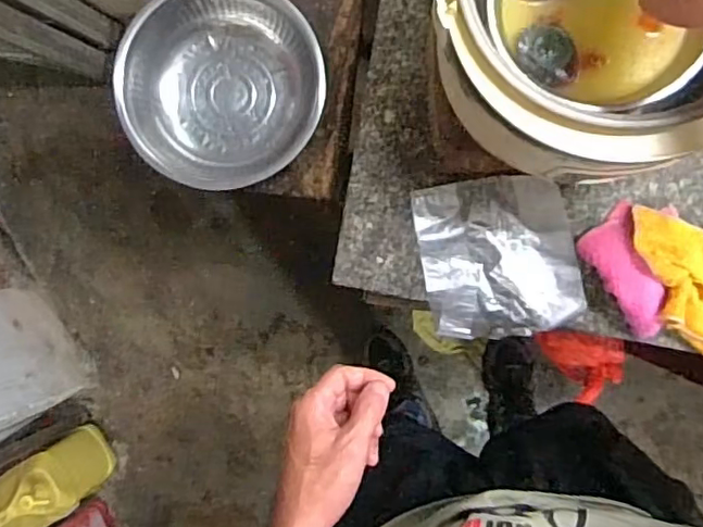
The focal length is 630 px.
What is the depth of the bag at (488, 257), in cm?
63.5
